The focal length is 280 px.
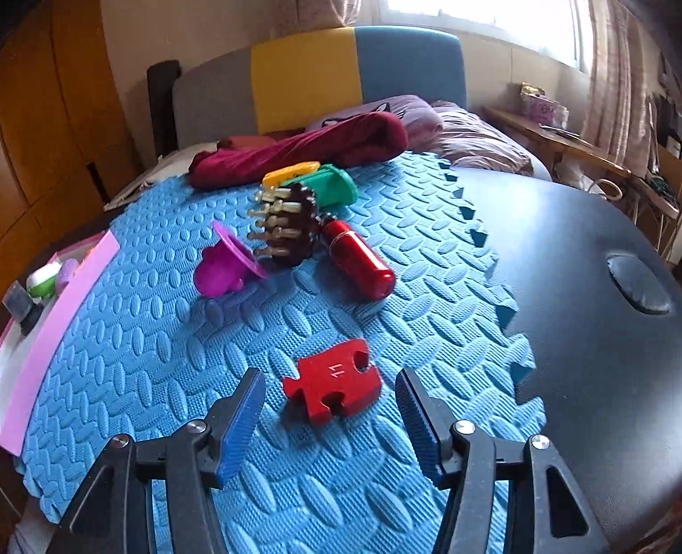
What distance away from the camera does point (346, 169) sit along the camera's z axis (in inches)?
13.84

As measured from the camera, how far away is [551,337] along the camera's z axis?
0.513 feet

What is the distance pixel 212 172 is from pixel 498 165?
48.8cm

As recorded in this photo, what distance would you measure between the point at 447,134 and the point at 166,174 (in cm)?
68.3

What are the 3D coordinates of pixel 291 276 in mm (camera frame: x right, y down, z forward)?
(-37, -1, 203)

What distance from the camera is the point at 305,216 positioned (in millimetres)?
178

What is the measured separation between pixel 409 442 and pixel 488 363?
0.216ft

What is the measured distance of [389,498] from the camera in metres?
0.09

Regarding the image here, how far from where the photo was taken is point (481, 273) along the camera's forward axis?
192 millimetres

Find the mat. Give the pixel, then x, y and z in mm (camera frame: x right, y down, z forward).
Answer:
[166,345], at (-123, 46, 161)

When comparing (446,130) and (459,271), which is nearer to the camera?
(459,271)

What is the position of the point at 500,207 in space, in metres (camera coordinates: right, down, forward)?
(0.202, -0.091, 0.299)

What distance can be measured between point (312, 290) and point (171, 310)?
11.5 cm

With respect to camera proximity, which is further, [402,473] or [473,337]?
[473,337]

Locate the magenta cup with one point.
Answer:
(222, 267)

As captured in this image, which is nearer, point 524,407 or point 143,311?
point 524,407

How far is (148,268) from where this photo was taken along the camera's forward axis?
0.764 ft

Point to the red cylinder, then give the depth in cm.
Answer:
(358,260), 17.4 cm

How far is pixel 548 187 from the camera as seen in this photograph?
0.37m

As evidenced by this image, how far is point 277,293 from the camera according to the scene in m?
0.19
